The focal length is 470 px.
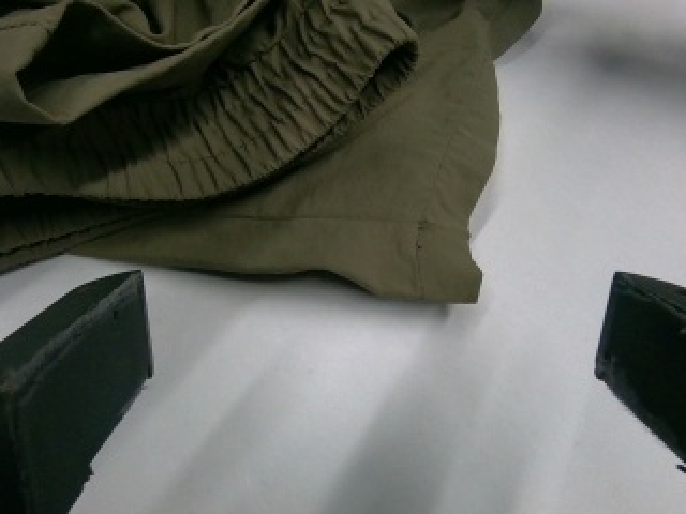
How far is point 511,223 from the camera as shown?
192 mm

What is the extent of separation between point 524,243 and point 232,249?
0.372 feet

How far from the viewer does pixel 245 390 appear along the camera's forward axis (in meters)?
0.13

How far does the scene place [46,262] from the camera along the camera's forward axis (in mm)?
143

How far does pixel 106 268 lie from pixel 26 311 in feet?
0.08

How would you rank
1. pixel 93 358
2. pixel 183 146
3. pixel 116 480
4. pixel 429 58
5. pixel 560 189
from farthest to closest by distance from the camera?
1. pixel 429 58
2. pixel 560 189
3. pixel 183 146
4. pixel 116 480
5. pixel 93 358

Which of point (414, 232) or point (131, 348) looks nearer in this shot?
point (131, 348)

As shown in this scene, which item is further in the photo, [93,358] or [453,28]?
[453,28]

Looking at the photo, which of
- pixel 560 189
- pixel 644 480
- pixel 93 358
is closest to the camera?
pixel 93 358

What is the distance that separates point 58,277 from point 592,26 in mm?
351

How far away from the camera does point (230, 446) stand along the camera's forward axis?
0.12 metres

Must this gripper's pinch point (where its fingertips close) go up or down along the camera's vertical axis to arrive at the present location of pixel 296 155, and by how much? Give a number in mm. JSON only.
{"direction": "up", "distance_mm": 47}

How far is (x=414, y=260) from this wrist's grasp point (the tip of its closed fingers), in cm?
5.4

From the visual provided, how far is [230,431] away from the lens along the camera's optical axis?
0.12 m

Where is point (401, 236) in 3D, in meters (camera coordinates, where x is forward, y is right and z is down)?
(0.170, 0.021, -0.007)

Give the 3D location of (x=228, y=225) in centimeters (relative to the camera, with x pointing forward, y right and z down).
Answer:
(16.6, -4.1, -1.1)

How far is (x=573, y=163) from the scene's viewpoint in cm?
22.4

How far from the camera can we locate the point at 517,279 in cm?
17.5

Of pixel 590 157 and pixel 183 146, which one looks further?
pixel 590 157

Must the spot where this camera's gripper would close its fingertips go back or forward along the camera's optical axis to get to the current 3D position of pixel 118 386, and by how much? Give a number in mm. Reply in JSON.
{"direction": "back", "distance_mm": 39}

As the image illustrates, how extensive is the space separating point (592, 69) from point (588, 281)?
0.17m

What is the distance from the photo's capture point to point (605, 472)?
0.14m

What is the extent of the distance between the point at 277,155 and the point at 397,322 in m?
0.08

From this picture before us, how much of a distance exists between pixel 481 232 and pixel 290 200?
76 millimetres

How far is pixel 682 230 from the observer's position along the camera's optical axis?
0.21 metres

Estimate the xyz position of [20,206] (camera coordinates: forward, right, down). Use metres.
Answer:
(0.152, -0.108, -0.017)

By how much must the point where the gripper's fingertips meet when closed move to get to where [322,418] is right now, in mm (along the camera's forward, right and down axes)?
(17, -13, 38)
